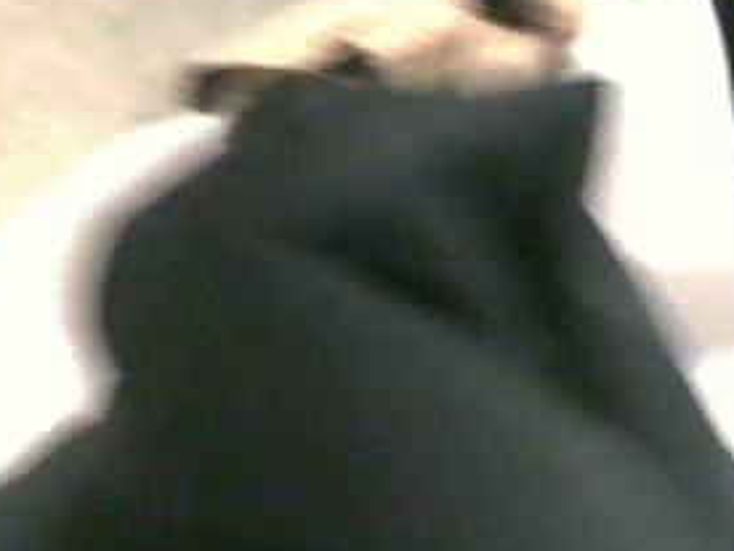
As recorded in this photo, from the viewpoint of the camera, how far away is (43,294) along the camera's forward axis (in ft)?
2.042

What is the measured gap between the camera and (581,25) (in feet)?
2.033

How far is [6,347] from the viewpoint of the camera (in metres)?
0.567

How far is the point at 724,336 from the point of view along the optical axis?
334 millimetres

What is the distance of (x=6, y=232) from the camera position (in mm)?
808

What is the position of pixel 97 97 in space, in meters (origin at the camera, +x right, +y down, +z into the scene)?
(-0.247, -0.163, 0.925)

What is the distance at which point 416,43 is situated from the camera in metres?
0.542

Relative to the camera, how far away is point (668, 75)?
53.0 cm

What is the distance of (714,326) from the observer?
1.116 ft

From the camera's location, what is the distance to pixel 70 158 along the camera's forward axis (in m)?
0.894
